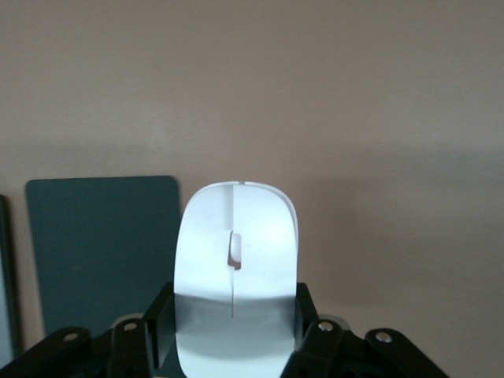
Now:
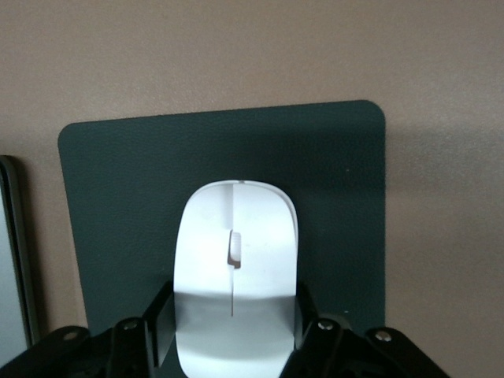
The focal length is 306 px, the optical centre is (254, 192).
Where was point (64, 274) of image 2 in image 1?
[25, 257]
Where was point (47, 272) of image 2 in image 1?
[17, 256]
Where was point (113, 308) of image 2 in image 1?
[49, 276]
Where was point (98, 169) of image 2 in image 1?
[42, 204]
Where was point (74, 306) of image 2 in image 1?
[30, 275]
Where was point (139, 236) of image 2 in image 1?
[63, 239]
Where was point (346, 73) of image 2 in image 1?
[158, 162]
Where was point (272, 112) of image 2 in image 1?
[124, 179]
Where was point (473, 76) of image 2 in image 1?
[220, 165]
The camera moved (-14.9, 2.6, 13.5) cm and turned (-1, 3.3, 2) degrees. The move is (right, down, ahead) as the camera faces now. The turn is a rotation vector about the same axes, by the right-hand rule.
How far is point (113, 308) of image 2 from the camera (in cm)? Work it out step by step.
Match in image 1: (49, 276)
Lens distortion: small
Corrected for the turn = (49, 276) rotated by (1, -3.3, -2) degrees = (27, 281)
Disparity in x = 27 - 113 = -86 px
Pixels from centre = 27 - 254 = -227 px
Depth = (focal length * move right - pixels from centre * move ahead) / disparity = (306 * (-14.9) - (-227) * 13.5) / (-86) = (-4559.4 - (-3064.5)) / (-86) = -1494.9 / (-86) = 17.4 cm
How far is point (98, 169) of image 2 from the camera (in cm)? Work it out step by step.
Match in image 1: (42, 204)
Lens distortion: small
Corrected for the turn = (42, 204) rotated by (1, -3.3, -2) degrees = (15, 207)
Disparity in x = 15 - 98 = -83 px
Pixels from centre = 15 - 254 = -239 px
Depth = (focal length * move right - pixels from centre * move ahead) / disparity = (306 * (-14.9) - (-239) * 13.5) / (-83) = (-4559.4 - (-3226.5)) / (-83) = -1332.9 / (-83) = 16.1 cm
